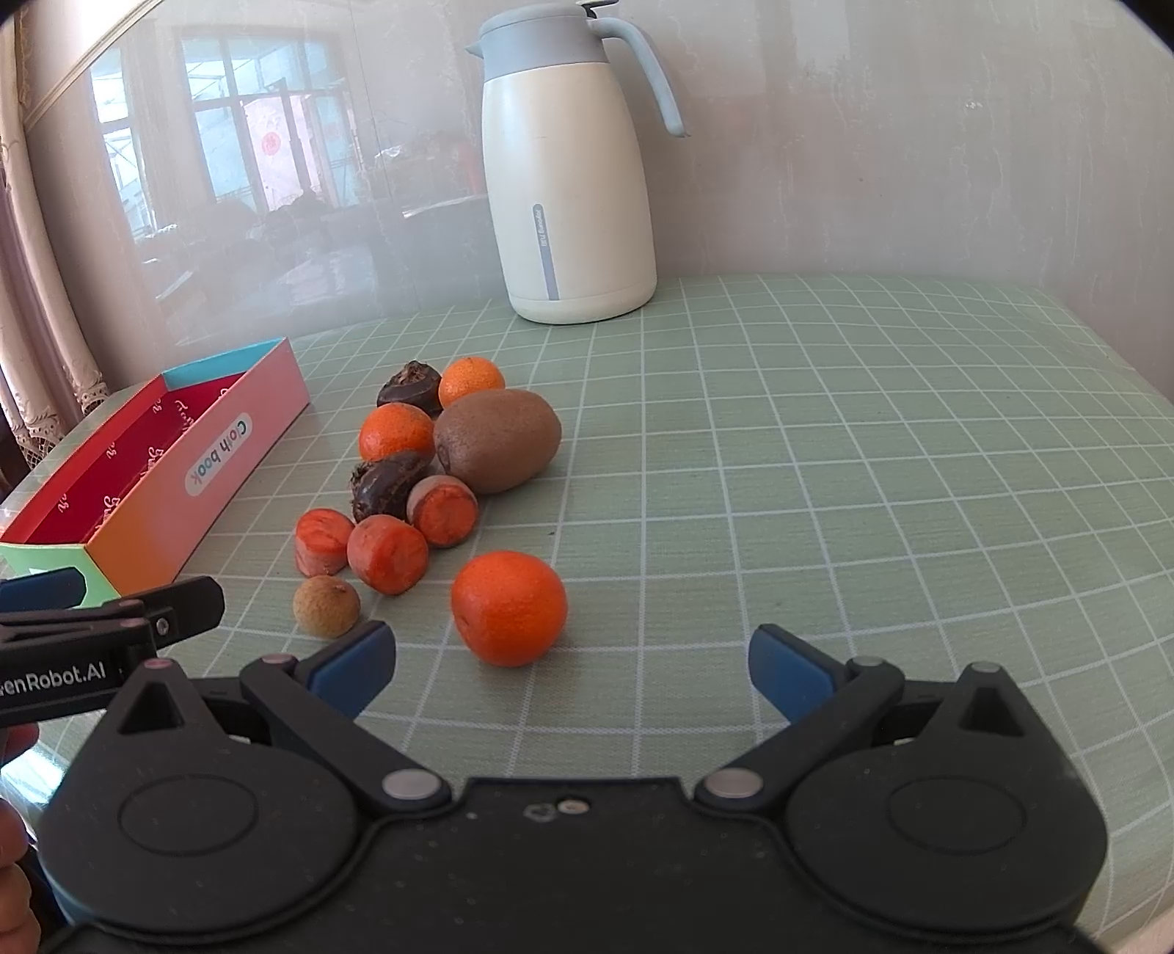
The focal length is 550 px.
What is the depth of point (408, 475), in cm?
23.3
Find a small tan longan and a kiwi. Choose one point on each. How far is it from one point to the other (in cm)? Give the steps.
Small tan longan: at (323, 601), depth ≈ 19.3 cm
Kiwi: at (499, 439), depth ≈ 23.5 cm
Offset in the image plane ≈ 9.1 cm
Depth offset = 23.5 - 19.3 = 4.2 cm
Straight-line distance = √(offset in the image plane² + depth offset²) = √(9.1² + 4.2²) = 10.0 cm
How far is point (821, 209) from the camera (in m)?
0.430
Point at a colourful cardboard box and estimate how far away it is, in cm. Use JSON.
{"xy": [132, 501], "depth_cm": 21.5}
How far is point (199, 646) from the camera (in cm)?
20.3
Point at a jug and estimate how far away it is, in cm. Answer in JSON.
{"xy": [564, 170], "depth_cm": 34.0}
